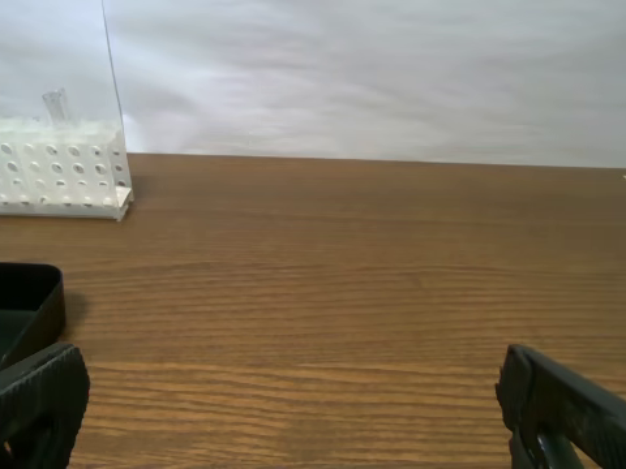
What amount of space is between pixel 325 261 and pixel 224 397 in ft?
0.578

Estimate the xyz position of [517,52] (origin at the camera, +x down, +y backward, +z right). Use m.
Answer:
(-0.234, -0.564, 0.262)

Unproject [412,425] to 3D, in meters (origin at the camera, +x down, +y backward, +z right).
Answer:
(0.123, -0.276, 0.064)

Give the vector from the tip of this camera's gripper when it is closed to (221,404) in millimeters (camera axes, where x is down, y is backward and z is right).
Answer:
(80, -177, -56)

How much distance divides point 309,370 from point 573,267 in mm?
302

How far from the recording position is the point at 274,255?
16.50 inches

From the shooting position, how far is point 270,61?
1.817ft

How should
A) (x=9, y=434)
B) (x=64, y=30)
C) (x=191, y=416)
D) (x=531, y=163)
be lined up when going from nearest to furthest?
1. (x=9, y=434)
2. (x=191, y=416)
3. (x=64, y=30)
4. (x=531, y=163)

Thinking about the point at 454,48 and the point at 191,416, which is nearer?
the point at 191,416

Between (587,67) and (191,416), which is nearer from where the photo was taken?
(191,416)

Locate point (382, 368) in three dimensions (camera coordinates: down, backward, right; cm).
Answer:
(9.7, -31.2, 5.0)

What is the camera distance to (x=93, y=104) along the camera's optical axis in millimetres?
567

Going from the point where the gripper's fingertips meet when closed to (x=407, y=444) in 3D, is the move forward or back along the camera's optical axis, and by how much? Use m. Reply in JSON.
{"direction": "forward", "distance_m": 0.165}

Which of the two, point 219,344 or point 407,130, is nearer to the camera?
point 219,344

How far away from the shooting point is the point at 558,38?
0.556 metres

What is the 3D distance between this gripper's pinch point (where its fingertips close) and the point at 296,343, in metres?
0.233

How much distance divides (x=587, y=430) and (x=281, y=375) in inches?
9.75

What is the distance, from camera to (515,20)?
54.1 cm

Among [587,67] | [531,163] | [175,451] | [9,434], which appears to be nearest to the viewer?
[9,434]

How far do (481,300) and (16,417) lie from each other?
373 mm

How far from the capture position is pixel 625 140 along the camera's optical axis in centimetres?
64.0

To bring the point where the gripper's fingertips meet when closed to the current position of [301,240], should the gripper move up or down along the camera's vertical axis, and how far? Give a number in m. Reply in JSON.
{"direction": "up", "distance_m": 0.025}

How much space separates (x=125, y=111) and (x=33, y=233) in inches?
9.01

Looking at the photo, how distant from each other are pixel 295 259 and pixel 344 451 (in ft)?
0.638

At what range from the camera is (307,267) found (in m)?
0.407

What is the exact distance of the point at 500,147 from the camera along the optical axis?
638 mm

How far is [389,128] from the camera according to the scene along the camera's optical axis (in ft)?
2.008
